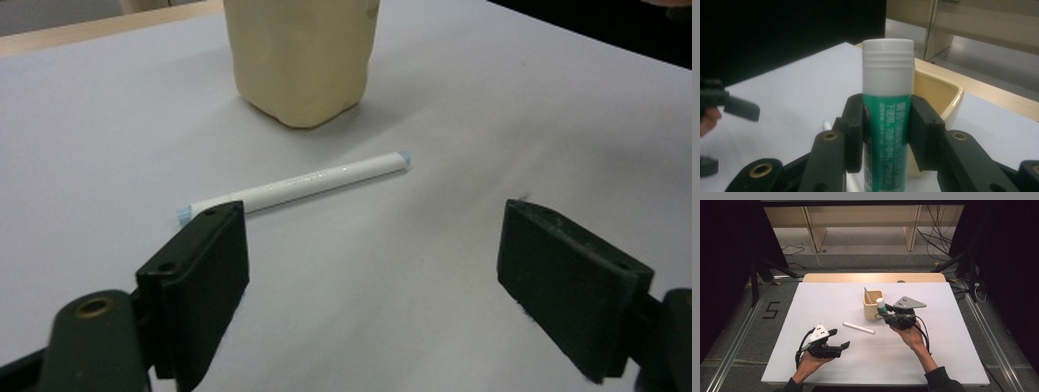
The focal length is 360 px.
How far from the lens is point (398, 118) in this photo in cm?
28.9

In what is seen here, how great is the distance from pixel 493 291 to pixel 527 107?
0.211m

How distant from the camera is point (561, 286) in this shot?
0.078 meters

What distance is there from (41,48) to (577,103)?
0.525 m

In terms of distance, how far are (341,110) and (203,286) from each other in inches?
8.61

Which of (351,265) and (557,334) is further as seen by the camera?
(351,265)

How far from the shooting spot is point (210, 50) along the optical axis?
1.115ft

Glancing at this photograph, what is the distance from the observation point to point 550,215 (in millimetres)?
87

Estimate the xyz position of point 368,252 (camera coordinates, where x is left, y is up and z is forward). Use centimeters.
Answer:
(-1.2, -3.1, 19.6)

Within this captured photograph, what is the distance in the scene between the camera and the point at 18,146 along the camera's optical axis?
226 millimetres

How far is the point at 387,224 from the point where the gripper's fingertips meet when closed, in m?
0.099

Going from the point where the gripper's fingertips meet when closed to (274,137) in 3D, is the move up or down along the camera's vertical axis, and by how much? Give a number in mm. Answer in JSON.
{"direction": "up", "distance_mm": 50}

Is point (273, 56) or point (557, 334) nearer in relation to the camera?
point (557, 334)

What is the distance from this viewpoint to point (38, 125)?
0.243 m

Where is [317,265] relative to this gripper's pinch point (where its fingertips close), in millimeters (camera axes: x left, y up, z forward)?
(25, -29, 73)

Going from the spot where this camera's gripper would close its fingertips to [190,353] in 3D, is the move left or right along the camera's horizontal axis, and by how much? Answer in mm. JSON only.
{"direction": "left", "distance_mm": 39}

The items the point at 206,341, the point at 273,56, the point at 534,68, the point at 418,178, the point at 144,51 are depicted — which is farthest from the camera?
the point at 534,68

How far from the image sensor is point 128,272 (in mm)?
173

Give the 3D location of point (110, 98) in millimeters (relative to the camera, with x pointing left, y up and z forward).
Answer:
(182, 75, 271)

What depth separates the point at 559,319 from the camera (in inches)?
3.11

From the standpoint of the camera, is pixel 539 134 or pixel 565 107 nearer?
pixel 539 134

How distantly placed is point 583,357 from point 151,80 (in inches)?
13.06

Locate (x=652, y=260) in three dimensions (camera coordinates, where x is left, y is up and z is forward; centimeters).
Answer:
(-18.4, -3.8, 21.1)

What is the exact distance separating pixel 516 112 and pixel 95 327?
338mm

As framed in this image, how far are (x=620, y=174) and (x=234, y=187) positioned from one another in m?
0.283

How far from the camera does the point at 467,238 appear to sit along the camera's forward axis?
0.686 feet

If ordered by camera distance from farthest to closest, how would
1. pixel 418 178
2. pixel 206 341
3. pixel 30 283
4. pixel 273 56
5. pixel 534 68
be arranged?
pixel 534 68 → pixel 418 178 → pixel 273 56 → pixel 30 283 → pixel 206 341
